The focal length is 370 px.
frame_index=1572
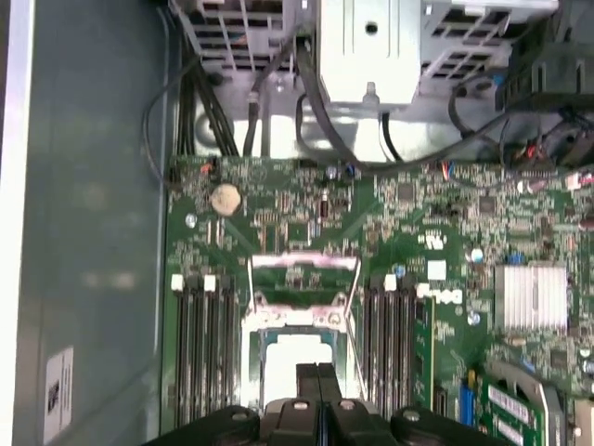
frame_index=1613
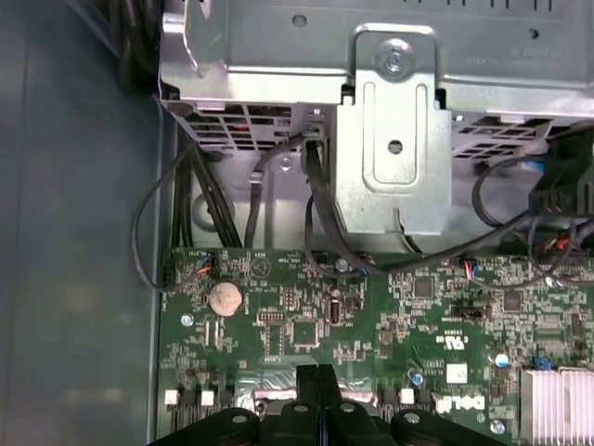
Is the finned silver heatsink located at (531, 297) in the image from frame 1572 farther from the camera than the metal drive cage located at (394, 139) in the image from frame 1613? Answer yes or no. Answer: yes
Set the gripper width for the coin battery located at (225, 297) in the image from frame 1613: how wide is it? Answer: 20 mm
